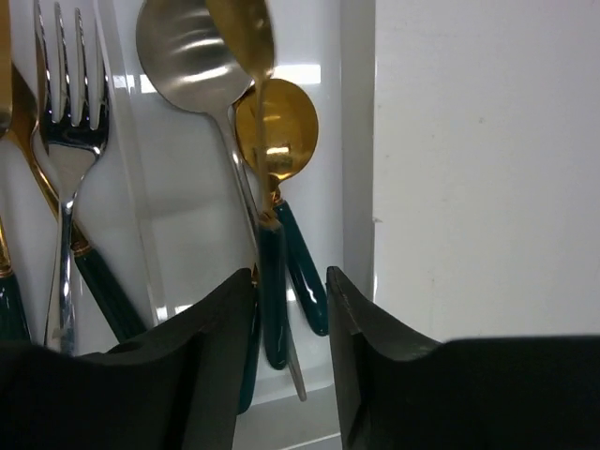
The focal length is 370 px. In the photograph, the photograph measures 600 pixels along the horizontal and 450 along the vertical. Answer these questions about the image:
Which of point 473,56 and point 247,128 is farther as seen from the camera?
point 473,56

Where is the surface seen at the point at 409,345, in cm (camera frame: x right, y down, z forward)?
(2.1, 2.3, 7.2)

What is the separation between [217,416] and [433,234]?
0.596 ft

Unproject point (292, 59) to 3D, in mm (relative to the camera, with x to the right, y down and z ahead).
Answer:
(-4, -79, 174)

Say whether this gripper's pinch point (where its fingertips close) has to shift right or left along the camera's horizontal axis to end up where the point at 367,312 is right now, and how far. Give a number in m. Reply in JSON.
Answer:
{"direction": "right", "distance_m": 0.022}

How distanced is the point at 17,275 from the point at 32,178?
0.151 feet

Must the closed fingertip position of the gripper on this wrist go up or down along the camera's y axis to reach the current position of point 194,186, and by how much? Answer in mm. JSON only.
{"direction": "up", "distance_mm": 39}

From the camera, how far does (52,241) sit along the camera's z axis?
0.167 m

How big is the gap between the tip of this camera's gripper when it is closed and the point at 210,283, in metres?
0.064

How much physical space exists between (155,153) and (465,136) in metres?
0.172

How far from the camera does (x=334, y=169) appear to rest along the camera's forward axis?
196 millimetres

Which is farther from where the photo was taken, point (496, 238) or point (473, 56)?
point (496, 238)

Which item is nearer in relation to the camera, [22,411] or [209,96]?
[22,411]

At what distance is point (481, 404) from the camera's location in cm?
3.1

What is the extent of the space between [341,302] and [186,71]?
0.112 metres

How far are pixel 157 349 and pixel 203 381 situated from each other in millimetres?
12

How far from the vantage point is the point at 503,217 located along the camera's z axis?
245 mm

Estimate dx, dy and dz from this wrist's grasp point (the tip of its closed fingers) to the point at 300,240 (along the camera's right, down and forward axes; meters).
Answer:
(0.005, -0.013, 0.043)

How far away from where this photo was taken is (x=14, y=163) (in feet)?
0.506

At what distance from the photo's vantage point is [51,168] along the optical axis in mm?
158

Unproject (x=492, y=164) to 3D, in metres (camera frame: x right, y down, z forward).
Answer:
(0.119, -0.040, 0.230)

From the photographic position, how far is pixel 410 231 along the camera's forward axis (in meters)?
0.226

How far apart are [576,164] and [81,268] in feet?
1.009

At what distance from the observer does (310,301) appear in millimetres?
204

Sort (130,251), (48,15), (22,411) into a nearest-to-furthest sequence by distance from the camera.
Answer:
(22,411), (48,15), (130,251)

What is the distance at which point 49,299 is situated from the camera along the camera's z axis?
0.573 feet

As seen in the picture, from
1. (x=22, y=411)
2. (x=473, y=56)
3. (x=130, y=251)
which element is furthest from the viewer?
(x=473, y=56)
